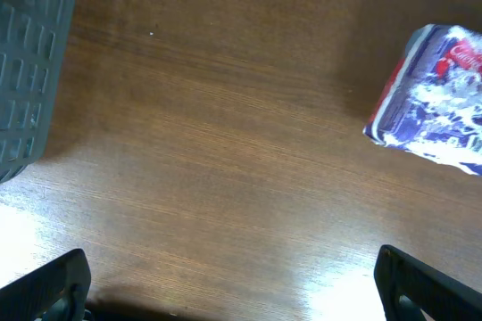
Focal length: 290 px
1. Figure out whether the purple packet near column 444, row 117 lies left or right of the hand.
Right.
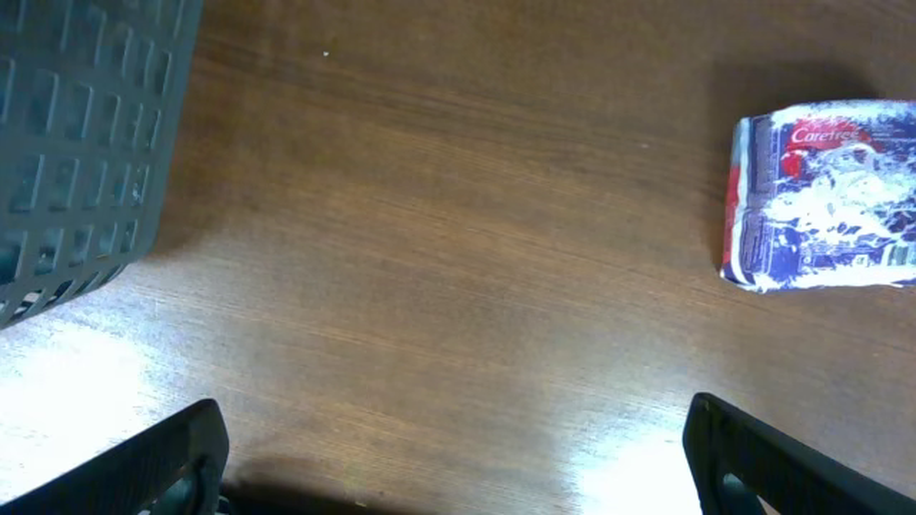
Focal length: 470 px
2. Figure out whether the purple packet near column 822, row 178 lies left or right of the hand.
Right.
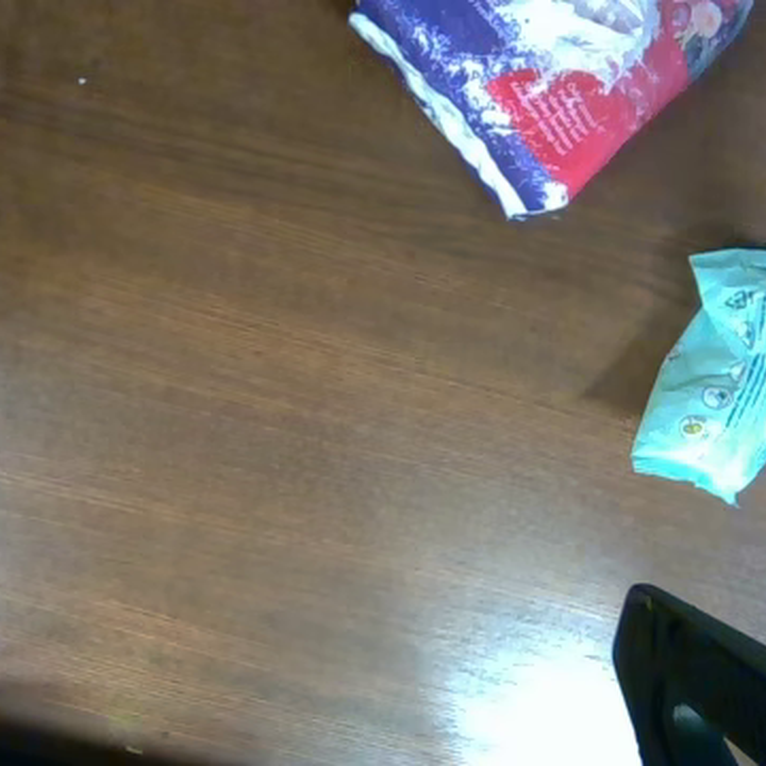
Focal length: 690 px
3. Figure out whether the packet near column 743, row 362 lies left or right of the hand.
Right.
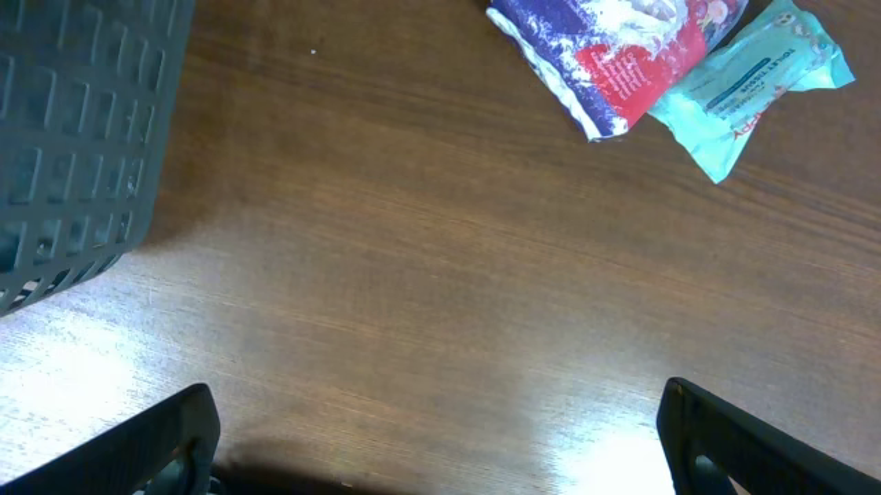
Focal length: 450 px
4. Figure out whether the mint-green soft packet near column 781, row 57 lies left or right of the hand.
Right.
